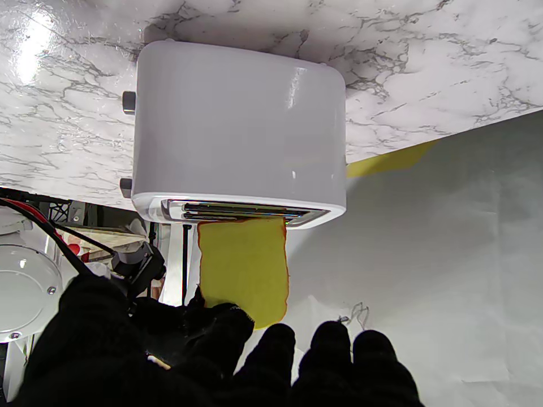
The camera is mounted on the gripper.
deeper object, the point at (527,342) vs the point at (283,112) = The point at (527,342)
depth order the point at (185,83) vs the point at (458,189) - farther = The point at (458,189)
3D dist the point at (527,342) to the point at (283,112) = 56 centimetres
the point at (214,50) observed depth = 30 centimetres
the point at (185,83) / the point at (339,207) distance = 19 centimetres
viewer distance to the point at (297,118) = 31 centimetres
